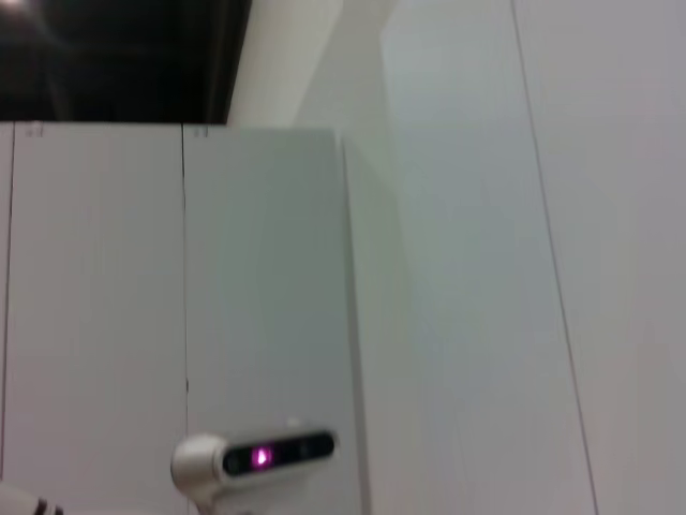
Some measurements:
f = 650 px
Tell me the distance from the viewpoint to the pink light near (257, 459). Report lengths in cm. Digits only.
44.5
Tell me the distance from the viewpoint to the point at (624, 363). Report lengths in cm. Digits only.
60.6
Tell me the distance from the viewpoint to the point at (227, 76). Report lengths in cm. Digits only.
310.5
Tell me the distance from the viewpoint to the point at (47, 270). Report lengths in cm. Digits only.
128.9
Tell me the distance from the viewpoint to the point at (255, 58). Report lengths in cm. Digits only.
240.4
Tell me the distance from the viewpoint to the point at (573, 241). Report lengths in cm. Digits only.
66.4
